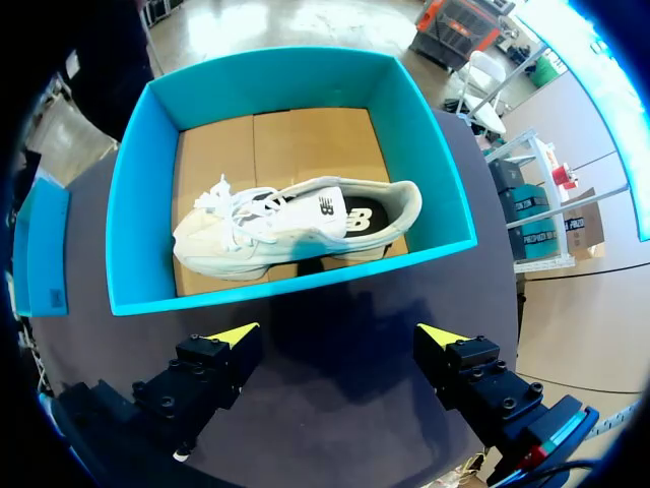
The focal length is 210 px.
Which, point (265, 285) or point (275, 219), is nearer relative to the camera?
point (265, 285)

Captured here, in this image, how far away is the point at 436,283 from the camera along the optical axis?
0.331 metres

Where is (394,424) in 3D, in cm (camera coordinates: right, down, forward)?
(10.0, 31.4, 28.1)

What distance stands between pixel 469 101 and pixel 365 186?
1.532 metres

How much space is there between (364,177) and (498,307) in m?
0.395

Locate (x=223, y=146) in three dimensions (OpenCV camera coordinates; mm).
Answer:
(-184, -164, 277)

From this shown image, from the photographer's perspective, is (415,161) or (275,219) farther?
(415,161)

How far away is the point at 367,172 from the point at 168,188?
0.318m

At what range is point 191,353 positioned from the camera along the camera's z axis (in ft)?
0.202

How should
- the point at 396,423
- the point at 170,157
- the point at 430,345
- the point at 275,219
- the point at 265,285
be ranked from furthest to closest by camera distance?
the point at 396,423
the point at 170,157
the point at 275,219
the point at 265,285
the point at 430,345

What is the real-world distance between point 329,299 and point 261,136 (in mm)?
273

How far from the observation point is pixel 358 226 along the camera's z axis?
0.839ft

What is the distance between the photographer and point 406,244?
1.076ft

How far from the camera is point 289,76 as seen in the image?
23.2cm

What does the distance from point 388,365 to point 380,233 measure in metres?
0.215

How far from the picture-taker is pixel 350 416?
0.269m

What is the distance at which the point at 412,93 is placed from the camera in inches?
8.50

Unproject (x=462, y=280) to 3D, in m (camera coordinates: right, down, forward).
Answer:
(0.228, 0.056, 0.346)

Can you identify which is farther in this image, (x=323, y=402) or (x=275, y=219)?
(x=323, y=402)

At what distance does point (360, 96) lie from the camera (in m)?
0.306

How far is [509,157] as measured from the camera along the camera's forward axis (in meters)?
1.086

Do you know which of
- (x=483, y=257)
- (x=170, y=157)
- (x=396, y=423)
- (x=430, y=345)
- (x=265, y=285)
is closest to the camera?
(x=430, y=345)

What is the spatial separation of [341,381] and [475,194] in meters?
0.446
